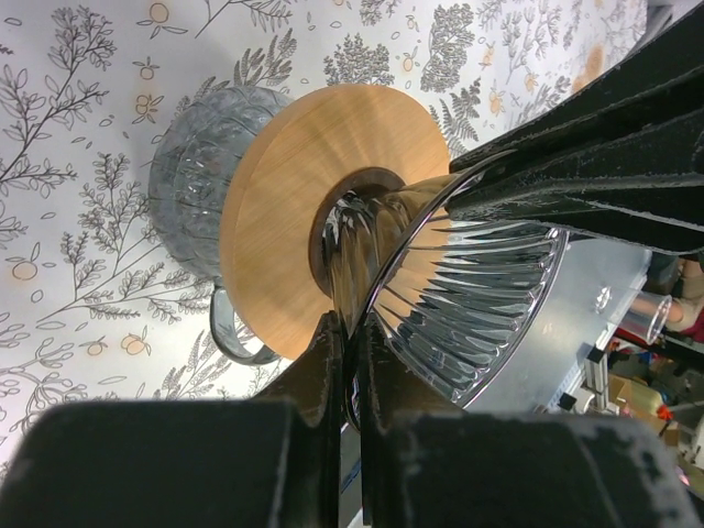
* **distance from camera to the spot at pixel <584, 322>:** 755 millimeters
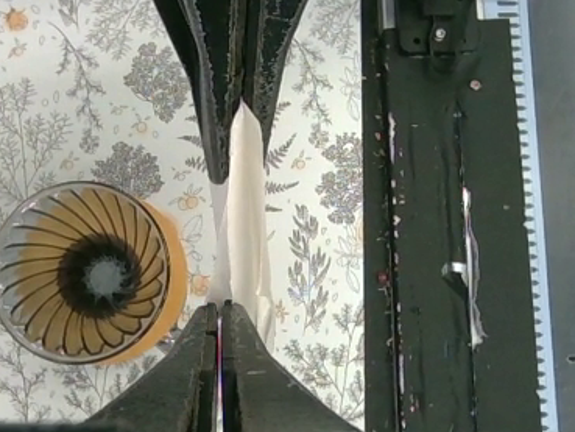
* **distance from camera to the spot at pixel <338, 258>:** 530 millimeters
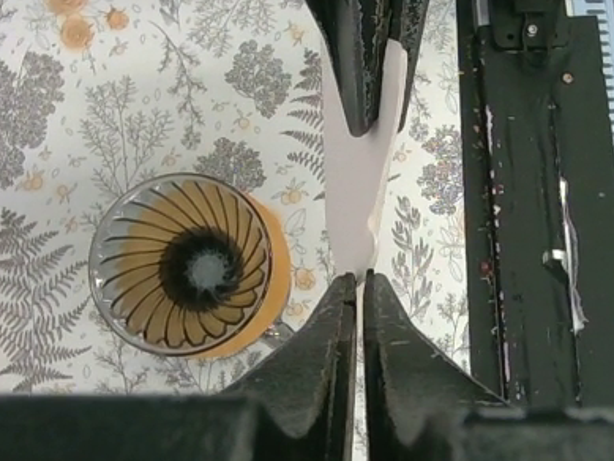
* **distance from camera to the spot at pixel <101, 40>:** 578 millimeters
